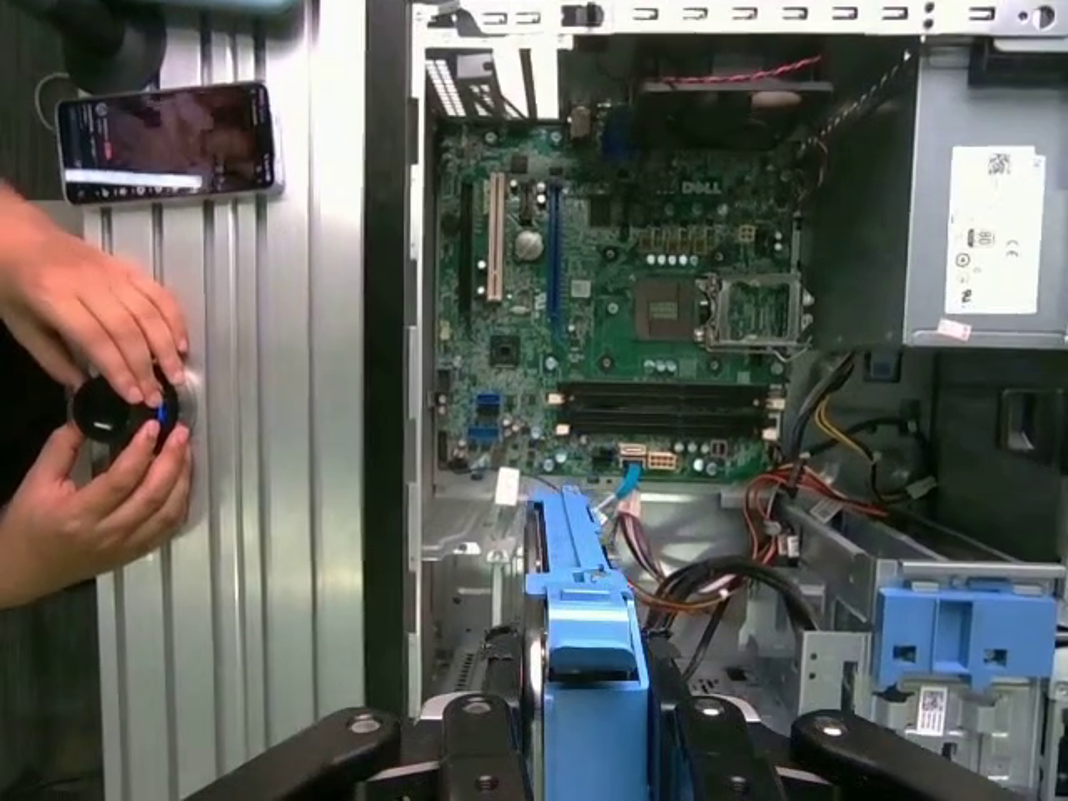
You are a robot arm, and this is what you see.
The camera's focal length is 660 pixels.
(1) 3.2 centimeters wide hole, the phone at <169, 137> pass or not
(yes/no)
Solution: no
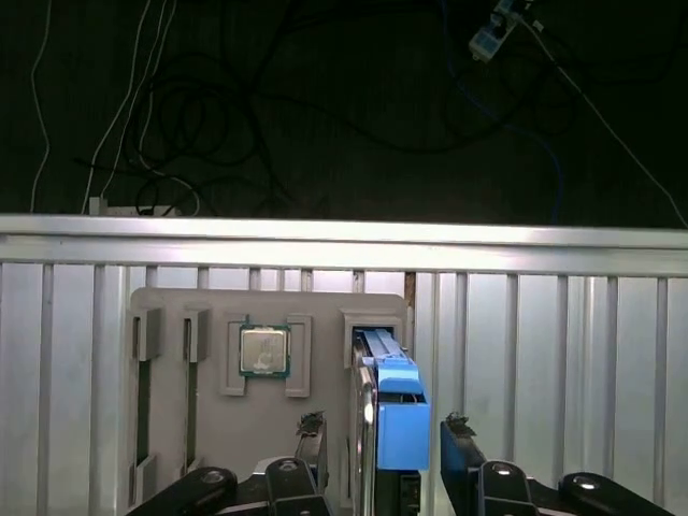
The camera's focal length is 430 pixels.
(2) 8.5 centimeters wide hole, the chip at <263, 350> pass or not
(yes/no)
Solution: yes
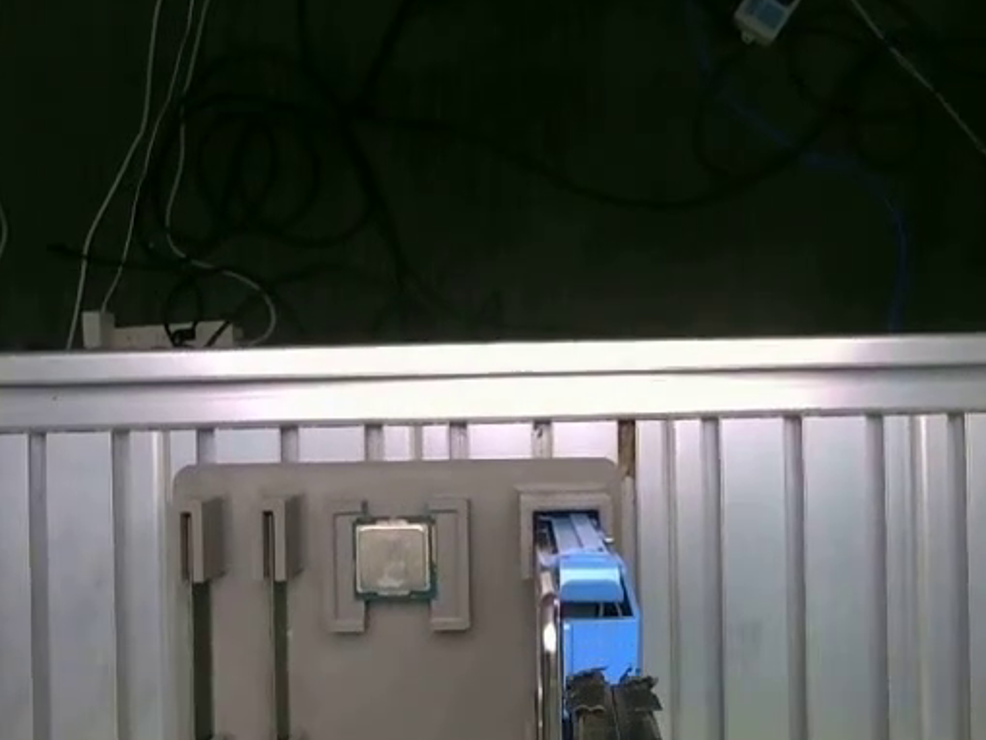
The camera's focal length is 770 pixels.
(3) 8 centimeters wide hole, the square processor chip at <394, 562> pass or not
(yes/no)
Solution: yes
